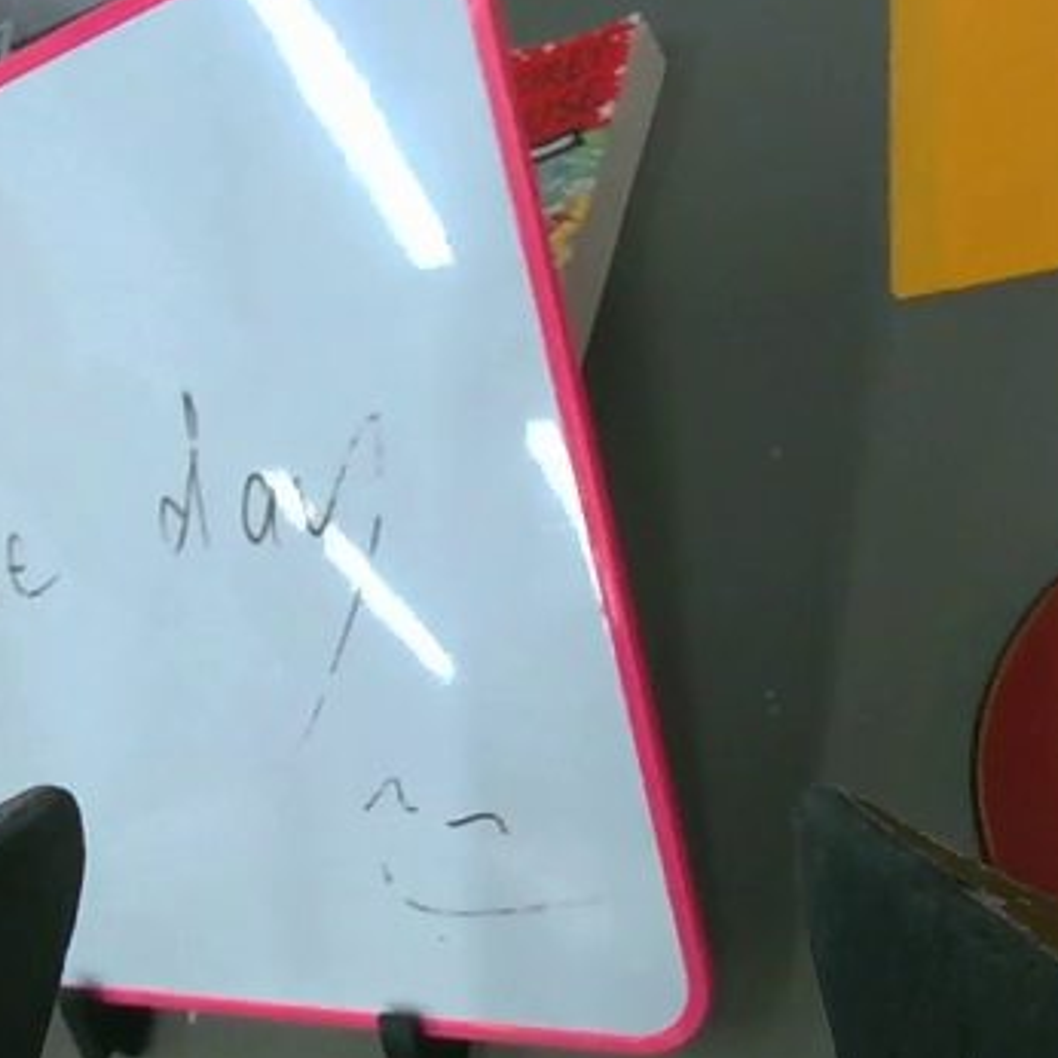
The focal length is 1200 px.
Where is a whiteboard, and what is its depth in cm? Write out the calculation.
Position in the image: (111, 438)
Endpoints: (13, 59), (227, 1008)
Size in pixels = √((227 - 13)² + (1008 - 59)²) = 973 px
Real size ≈ 29.5 cm
Depth = focal length × real size / size in pixels = 1200 × 29.5 / 973 = 36.4 cm
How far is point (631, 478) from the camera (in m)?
0.424
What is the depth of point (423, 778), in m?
0.331
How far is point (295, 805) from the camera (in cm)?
35.8
